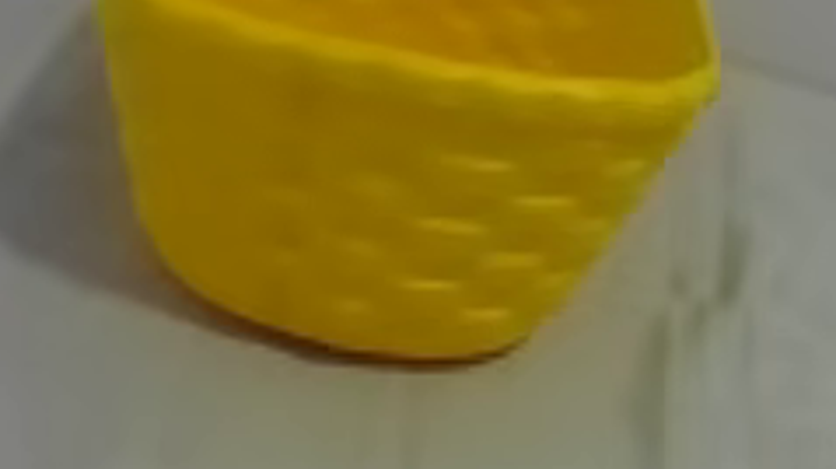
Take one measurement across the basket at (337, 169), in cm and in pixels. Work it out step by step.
Actual size ~ 17.3 cm
Edges: (98, 2), (661, 158)
Apparent size = sqrt((661 - 98)**2 + (158 - 2)**2) = 584 px
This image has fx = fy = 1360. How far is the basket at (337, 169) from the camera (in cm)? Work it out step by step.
Depth = focal length * actual size / apparent size = 1360 * 17.3 / 584 = 40.3 cm
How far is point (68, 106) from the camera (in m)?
0.52
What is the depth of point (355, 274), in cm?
41.1
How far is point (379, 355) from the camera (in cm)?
45.1
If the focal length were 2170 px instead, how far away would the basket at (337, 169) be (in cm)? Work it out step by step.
Depth = focal length * actual size / apparent size = 2170 * 17.3 / 584 = 64.3 cm
